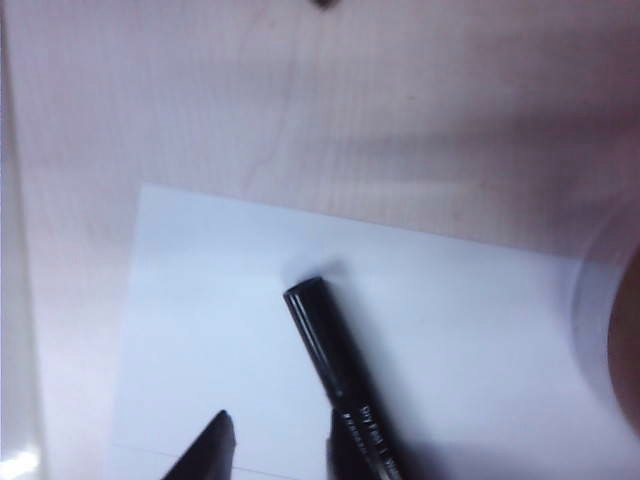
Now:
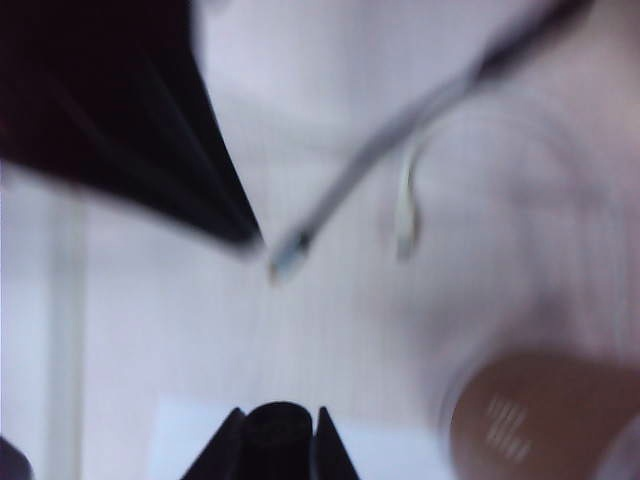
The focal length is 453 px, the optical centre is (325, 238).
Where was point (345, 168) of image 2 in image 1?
out of view
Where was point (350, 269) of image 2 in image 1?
out of view
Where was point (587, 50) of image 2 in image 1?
out of view
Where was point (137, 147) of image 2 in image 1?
out of view
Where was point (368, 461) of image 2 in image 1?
[474, 321]
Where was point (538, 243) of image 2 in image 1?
out of view
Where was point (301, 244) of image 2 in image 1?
out of view
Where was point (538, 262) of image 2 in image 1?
out of view
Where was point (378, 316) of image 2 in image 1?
[513, 78]
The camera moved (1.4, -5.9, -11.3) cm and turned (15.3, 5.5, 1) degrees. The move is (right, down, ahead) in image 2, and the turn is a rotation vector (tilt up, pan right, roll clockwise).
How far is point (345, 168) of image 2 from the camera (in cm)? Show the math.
Same point in image 1: out of view, so can't triangulate
Depth: about 28.7 cm
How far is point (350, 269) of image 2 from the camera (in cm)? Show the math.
Same point in image 1: out of view, so can't triangulate
Depth: about 28.1 cm
